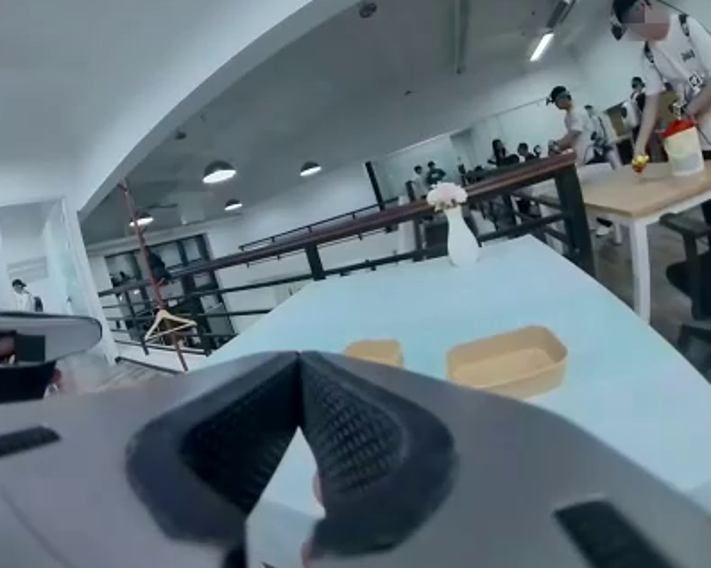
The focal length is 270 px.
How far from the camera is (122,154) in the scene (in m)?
1.675

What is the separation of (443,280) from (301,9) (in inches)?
56.15

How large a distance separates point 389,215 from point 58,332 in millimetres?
1215

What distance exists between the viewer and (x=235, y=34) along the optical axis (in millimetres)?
1028

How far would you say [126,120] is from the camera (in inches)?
60.92

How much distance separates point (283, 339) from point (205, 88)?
165.5 centimetres

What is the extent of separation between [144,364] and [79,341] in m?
3.260

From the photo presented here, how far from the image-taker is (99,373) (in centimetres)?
241.4

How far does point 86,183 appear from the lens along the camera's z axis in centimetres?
208.1

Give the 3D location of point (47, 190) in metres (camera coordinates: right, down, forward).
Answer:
(-3.687, -0.895, 1.858)

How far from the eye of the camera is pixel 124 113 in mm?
1532

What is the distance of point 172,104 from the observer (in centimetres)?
132.3

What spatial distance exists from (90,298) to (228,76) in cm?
323.4

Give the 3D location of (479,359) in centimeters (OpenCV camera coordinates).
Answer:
(20.2, 12.7, 45.0)

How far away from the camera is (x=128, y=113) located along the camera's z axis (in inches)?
59.48

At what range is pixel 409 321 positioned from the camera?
68.1 centimetres

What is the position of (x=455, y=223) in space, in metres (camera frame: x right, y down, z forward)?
(0.340, -0.192, 0.894)

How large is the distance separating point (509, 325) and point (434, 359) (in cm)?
16.2
